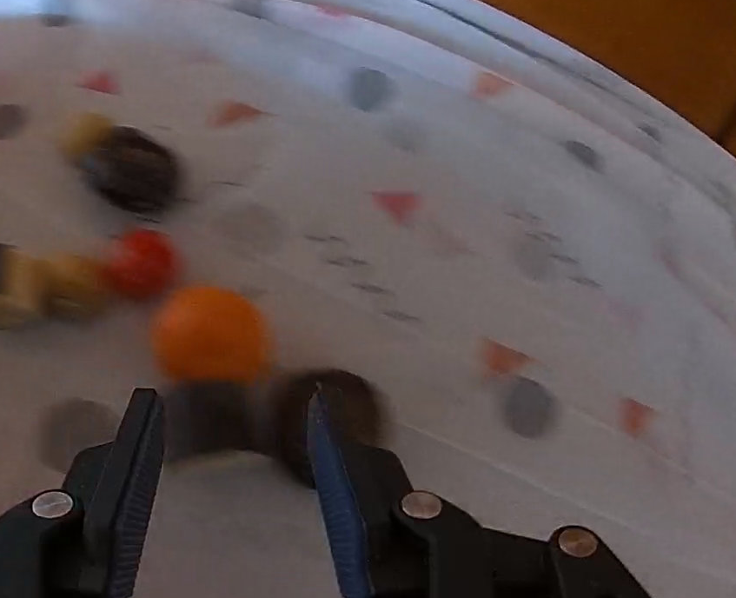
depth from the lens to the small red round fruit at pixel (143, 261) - 7.7in.
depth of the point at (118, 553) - 2.7in.
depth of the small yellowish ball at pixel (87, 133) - 8.7in.
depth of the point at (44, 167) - 8.8in.
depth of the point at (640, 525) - 8.5in.
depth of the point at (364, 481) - 3.5in.
